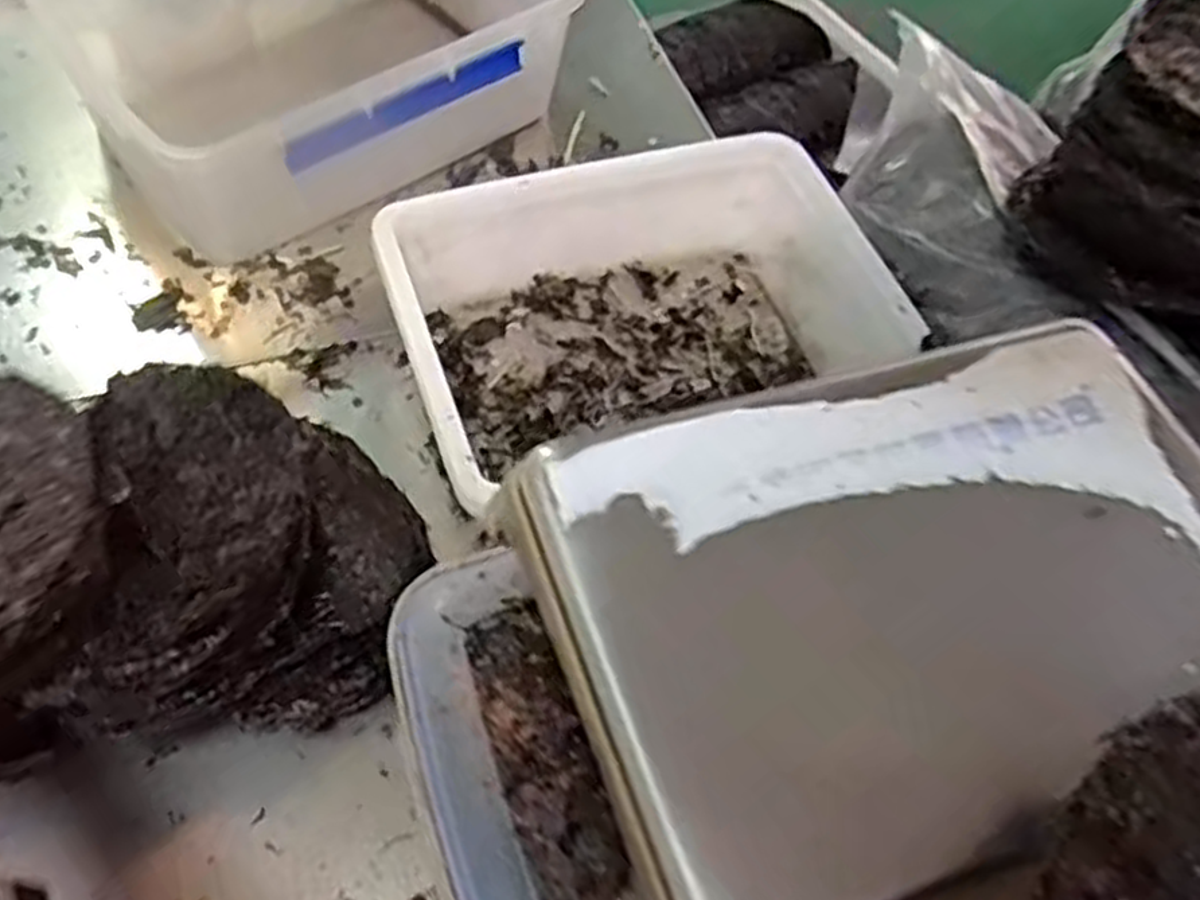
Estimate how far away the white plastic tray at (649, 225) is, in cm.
80.8
